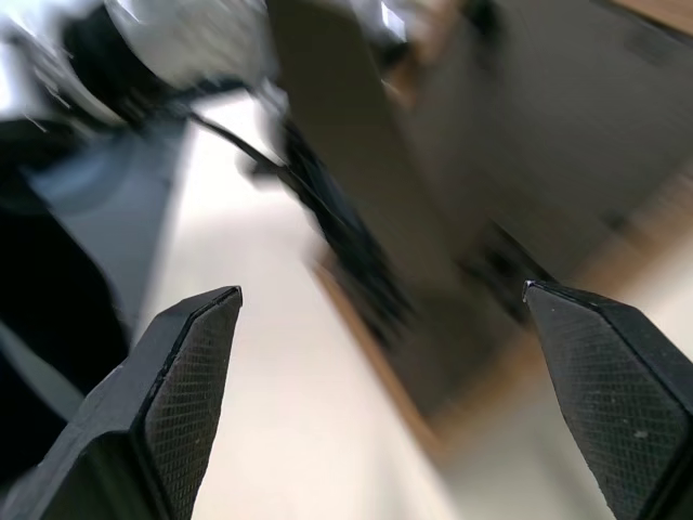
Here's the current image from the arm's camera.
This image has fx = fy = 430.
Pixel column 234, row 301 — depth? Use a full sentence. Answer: Along the camera's viewing axis, pixel column 234, row 301 is 9.7 centimeters out.
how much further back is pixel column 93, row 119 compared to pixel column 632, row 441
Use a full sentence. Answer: The range offset of pixel column 93, row 119 beyond pixel column 632, row 441 is 19.5 centimeters.
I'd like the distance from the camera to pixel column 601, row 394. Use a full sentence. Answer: Relative to the camera, pixel column 601, row 394 sits at a depth of 7.4 centimeters.
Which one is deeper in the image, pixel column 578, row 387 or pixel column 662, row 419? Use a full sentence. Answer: Of pixel column 662, row 419 and pixel column 578, row 387, the one farther from the camera is pixel column 578, row 387.
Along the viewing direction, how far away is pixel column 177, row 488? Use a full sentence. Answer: Pixel column 177, row 488 is at a depth of 6.6 centimeters.
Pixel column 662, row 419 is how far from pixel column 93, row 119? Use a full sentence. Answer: The distance of pixel column 93, row 119 from pixel column 662, row 419 is about 30.2 centimeters.
